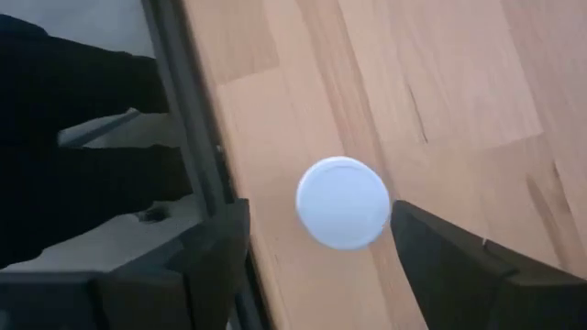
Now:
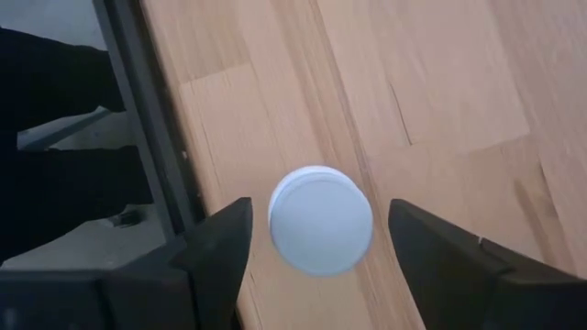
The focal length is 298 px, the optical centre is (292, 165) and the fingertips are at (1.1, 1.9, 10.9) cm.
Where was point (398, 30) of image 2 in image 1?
[416, 34]
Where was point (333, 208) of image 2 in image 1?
[354, 192]
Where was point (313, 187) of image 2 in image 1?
[337, 172]
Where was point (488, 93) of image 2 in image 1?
[501, 94]
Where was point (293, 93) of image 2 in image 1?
[318, 93]
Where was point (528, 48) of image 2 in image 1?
[542, 51]
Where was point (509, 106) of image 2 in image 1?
[522, 107]
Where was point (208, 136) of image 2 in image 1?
[241, 131]
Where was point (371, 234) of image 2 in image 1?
[387, 216]
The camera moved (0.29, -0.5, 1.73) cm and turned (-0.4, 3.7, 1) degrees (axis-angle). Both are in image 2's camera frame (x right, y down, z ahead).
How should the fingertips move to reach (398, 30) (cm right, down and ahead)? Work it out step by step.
In image 1: (416, 34)
Lens distortion: small
Corrected for the turn = (416, 34) rotated by (0.4, -3.7, -1) degrees = (392, 33)
Shift in x = 392 - 398 = -6 px, too small to triangulate
Depth: about 16.9 cm
Right of the camera = (x - centre x) * depth / focal length = (398 - 292) * 16.9 / 298 = 6.0 cm
Down from the camera = (y - centre y) * depth / focal length = (30 - 165) * 16.9 / 298 = -7.7 cm
Offset = (right, down, depth) - fingertips = (6.0, -7.7, 16.9) - (1.1, 1.9, 10.9) = (4.9, -9.6, 6.0) cm
Is that point where the fingertips would close? no
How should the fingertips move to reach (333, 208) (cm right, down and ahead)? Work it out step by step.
In image 1: (354, 192)
Lens distortion: small
Corrected for the turn = (354, 192) rotated by (0.4, -3.7, -1) degrees = (335, 189)
Shift in y = 189 - 208 = -19 px
Pixels from centre = 189 - 165 = 24 px
Depth = (focal length * move down - pixels from centre * move ahead) / shift = (298 * (-0.5) - 24 * 1.73) / (-19) = (-149 - 41.52) / (-19) = -190.52 / (-19) = 10.0 cm
Right of the camera = (x - centre x) * depth / focal length = (333 - 292) * 10.0 / 298 = 1.4 cm
Down from the camera = (y - centre y) * depth / focal length = (208 - 165) * 10.0 / 298 = 1.4 cm
Offset = (right, down, depth) - fingertips = (1.4, 1.4, 10.0) - (1.1, 1.9, 10.9) = (0.3, -0.5, -0.9) cm
Is that point where the fingertips would close? yes
